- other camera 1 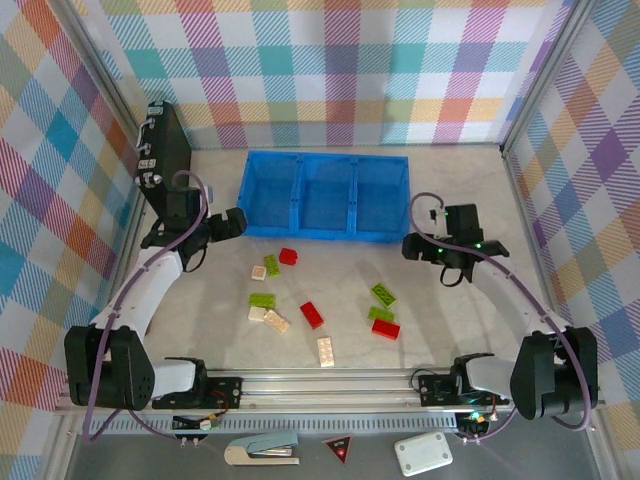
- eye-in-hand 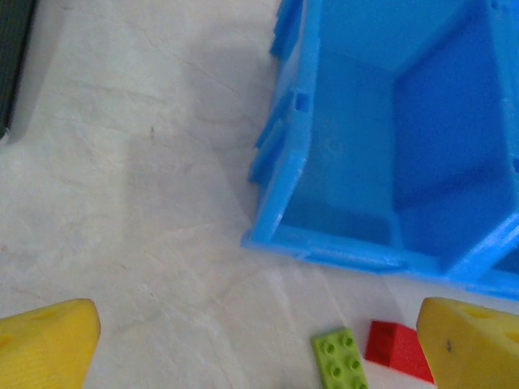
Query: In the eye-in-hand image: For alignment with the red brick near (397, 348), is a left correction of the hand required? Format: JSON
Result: {"result": false}
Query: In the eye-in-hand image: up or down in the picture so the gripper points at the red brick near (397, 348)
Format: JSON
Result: {"result": "down"}
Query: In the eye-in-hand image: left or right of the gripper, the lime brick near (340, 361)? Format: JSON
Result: {"result": "right"}
